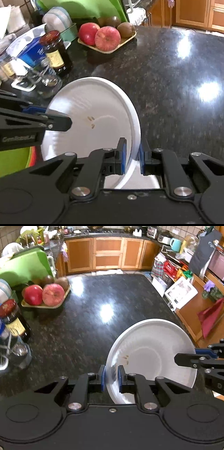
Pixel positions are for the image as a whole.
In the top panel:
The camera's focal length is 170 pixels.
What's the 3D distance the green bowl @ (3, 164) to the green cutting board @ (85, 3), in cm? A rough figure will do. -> About 63 cm apart.
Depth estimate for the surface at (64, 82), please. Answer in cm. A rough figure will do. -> I'd say 49 cm.
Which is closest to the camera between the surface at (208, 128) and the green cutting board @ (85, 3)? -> The nearer one is the surface at (208, 128).
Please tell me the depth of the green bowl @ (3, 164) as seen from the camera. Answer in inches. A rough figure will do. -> It's 14 in away.
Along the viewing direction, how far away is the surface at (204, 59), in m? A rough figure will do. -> About 0.42 m.
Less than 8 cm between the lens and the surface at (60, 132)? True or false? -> false
